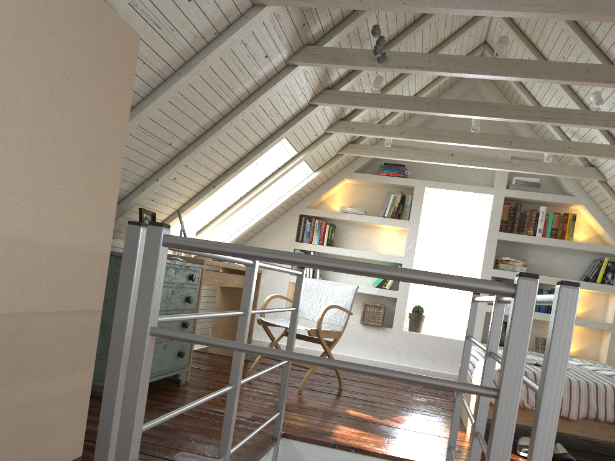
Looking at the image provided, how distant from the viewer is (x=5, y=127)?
1473mm

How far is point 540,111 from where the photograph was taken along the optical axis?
3.27 meters

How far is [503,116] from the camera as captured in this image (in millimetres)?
3305

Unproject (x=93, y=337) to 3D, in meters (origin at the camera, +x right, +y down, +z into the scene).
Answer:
(-0.77, 0.38, 1.94)

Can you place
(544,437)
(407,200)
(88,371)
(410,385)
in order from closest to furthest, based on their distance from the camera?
(544,437)
(88,371)
(410,385)
(407,200)

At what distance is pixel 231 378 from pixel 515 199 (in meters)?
3.90

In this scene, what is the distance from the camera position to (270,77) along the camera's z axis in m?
3.02

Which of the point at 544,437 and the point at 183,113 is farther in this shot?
the point at 183,113

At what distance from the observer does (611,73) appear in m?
2.64

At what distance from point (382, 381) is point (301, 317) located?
102cm

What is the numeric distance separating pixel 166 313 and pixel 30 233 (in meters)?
1.52

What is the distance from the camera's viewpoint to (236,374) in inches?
70.5

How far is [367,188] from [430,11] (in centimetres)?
315

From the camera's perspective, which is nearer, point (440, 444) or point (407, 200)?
point (440, 444)

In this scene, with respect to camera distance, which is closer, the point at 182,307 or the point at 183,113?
the point at 183,113

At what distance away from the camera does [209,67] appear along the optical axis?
2.61 metres

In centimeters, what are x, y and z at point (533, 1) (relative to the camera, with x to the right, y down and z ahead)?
(84, -84, 215)

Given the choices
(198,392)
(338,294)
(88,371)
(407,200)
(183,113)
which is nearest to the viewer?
(88,371)

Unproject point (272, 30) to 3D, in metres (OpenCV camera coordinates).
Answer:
(-0.16, -0.92, 2.67)

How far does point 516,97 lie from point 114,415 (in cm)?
459

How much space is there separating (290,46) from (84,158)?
1422 mm

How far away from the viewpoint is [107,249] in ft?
6.48

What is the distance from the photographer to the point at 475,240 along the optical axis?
17.1 ft
